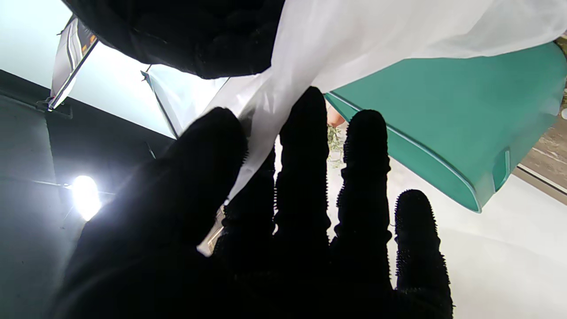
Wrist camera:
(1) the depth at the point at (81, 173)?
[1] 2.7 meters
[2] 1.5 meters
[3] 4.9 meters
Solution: 1
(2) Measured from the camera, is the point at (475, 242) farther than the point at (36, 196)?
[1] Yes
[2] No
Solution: 2
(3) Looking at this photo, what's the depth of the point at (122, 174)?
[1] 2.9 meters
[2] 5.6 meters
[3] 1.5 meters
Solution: 1
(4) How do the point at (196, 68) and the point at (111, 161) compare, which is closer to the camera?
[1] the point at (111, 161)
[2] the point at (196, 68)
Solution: 2
